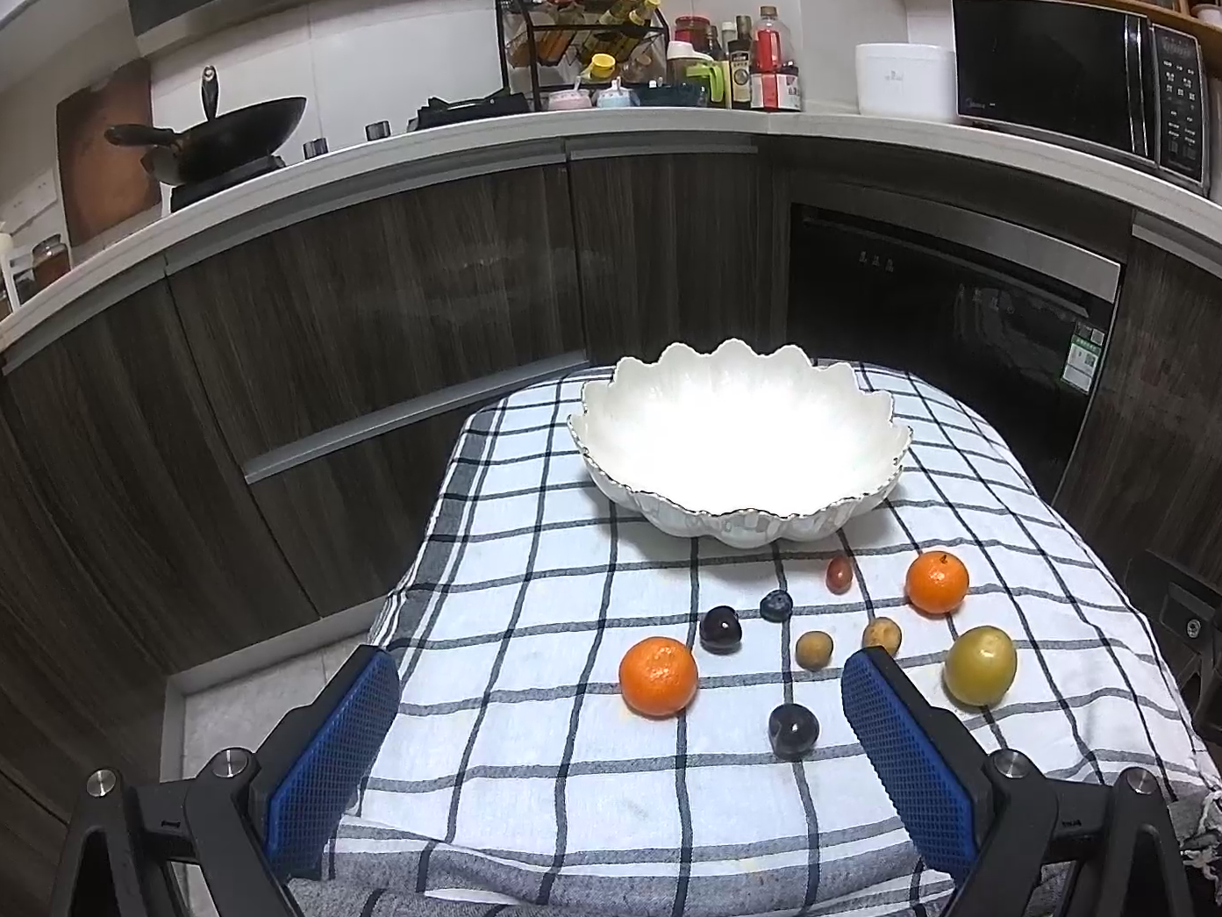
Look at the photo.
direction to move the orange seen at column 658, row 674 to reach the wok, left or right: left
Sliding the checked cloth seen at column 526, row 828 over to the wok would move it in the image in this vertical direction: up.
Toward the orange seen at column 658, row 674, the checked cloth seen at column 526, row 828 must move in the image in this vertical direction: up.
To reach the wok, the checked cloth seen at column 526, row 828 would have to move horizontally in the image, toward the left.
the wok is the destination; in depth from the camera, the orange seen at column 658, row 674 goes farther
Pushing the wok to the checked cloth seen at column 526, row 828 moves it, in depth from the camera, closer
